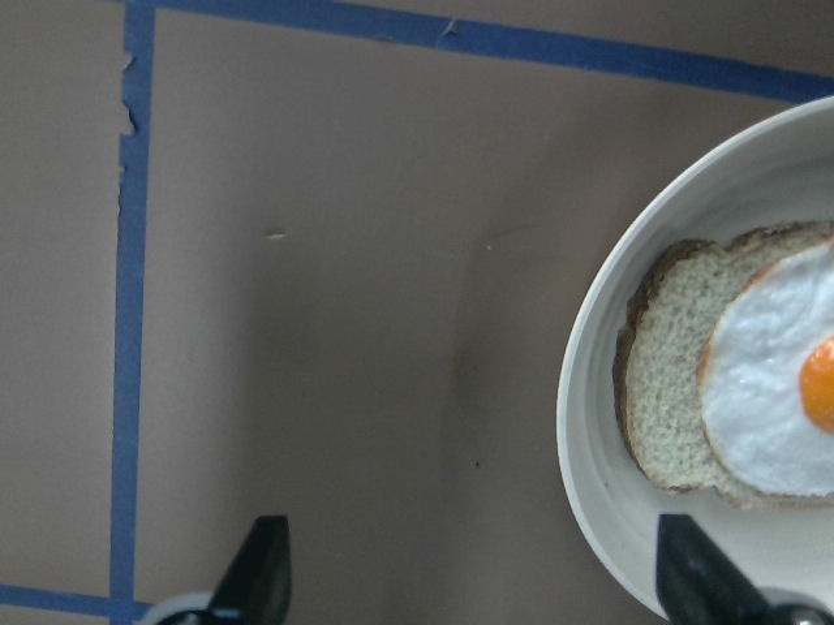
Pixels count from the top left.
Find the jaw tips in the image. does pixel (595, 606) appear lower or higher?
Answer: lower
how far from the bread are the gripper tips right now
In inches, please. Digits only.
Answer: 4.4
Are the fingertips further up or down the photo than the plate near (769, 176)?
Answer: down
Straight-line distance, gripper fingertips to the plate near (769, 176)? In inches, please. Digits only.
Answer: 6.0
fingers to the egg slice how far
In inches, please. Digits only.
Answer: 4.5
